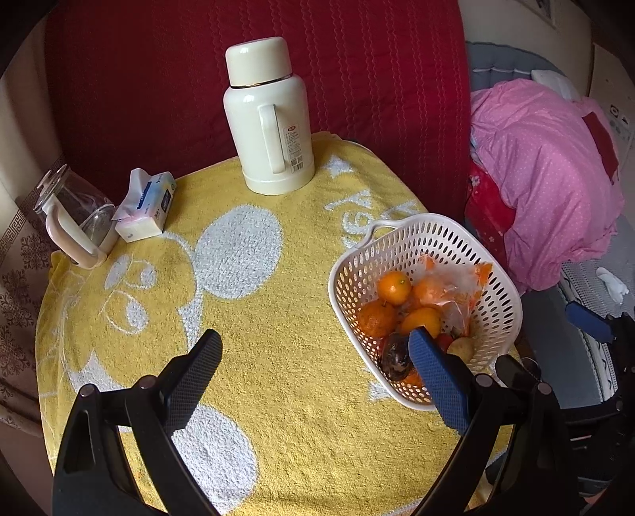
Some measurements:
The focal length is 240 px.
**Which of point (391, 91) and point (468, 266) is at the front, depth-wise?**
Point (468, 266)

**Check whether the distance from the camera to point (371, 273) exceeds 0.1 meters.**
Yep

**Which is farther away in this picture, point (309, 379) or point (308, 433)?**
Point (309, 379)

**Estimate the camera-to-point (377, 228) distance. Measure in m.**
~0.238 meters

